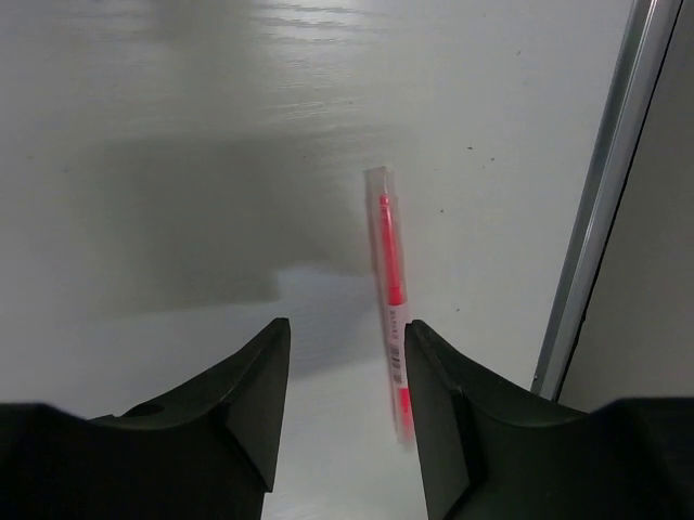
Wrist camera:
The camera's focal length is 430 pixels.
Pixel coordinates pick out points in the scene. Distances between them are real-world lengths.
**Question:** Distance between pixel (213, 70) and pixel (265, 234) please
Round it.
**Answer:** 5 cm

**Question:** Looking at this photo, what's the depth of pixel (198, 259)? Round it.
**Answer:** 14 cm

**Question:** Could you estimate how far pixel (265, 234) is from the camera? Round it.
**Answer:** 15 cm

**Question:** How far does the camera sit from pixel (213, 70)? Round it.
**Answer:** 12 cm

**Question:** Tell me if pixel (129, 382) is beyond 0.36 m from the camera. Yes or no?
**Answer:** no

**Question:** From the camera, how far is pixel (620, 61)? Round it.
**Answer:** 15 cm

